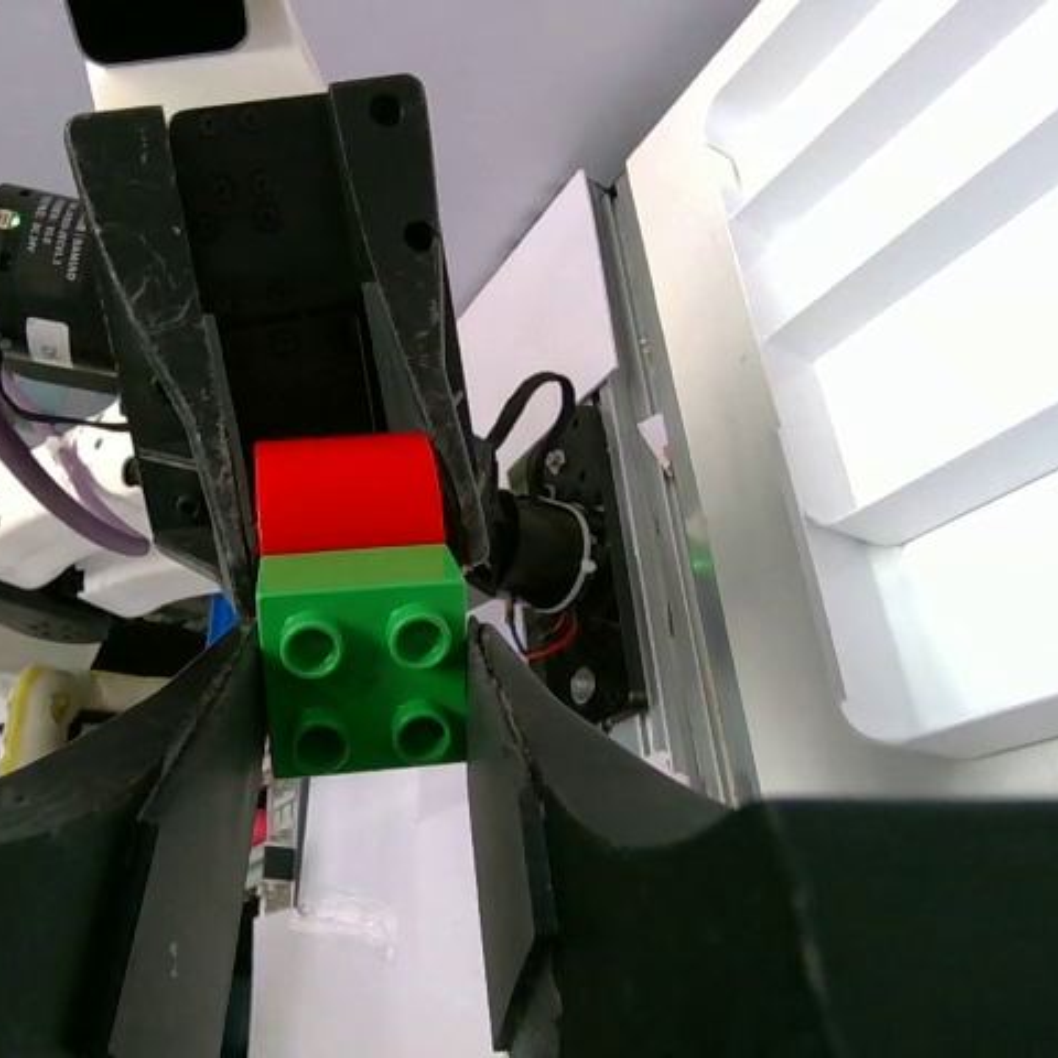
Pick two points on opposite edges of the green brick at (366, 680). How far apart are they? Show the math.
Actual span: about 3.5 cm
Opposite edges: (357, 552), (373, 770)
Span in the image = sqrt((373 - 357)^2 + (770 - 552)^2) = 219 px
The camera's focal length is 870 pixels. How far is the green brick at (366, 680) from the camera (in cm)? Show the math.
Depth = focal length * actual span / span in the image = 870 * 3.5 / 219 = 13.9 cm
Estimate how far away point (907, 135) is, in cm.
37.7
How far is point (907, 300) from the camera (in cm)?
35.6
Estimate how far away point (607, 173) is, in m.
0.636
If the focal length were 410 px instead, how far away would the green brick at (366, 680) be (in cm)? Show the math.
Depth = focal length * actual span / span in the image = 410 * 3.5 / 219 = 6.6 cm
